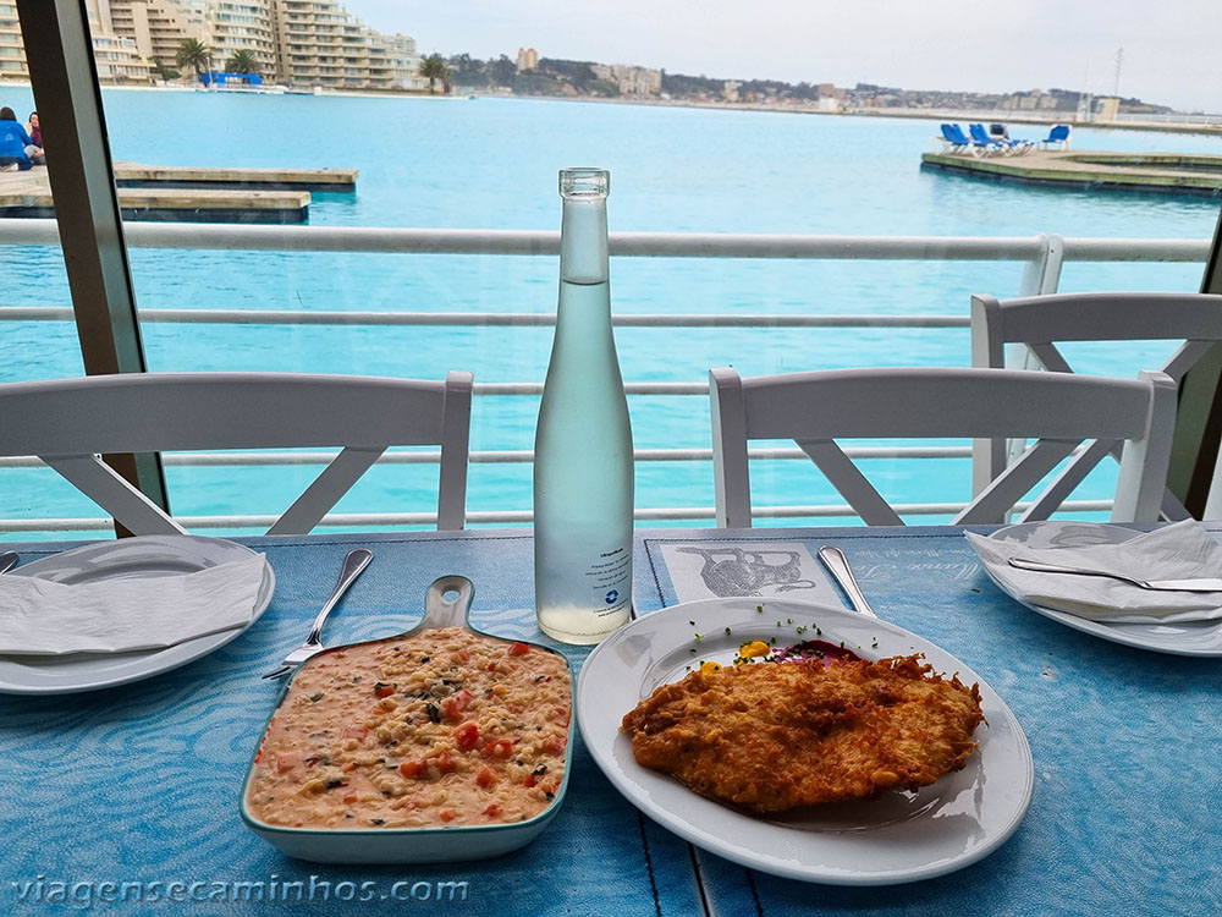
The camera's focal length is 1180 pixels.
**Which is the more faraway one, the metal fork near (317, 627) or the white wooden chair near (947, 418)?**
The white wooden chair.

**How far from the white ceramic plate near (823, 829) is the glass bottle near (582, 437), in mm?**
It's about 312 mm.

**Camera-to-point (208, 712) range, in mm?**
Point (208, 712) sits about 738 mm away.

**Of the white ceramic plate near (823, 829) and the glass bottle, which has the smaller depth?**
Looks like the white ceramic plate.

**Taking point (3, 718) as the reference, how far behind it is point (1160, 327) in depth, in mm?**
My estimate is 793 mm.

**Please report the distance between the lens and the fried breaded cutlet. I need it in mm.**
Looks like 670 mm.

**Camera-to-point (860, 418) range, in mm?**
Roughly 1145 mm.

